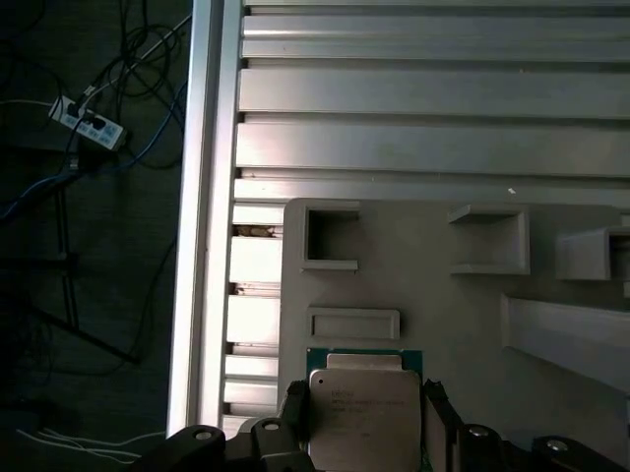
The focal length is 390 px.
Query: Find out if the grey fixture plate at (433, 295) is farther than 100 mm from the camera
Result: Yes
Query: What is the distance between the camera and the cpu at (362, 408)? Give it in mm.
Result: 148 mm
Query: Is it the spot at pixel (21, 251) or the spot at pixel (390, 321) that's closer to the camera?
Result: The spot at pixel (390, 321)
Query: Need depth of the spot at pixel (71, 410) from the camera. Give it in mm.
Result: 1134 mm
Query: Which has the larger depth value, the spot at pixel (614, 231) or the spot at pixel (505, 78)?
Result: The spot at pixel (505, 78)
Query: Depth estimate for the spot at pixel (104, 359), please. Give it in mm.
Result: 1132 mm
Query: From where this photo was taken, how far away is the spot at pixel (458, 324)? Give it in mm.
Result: 248 mm
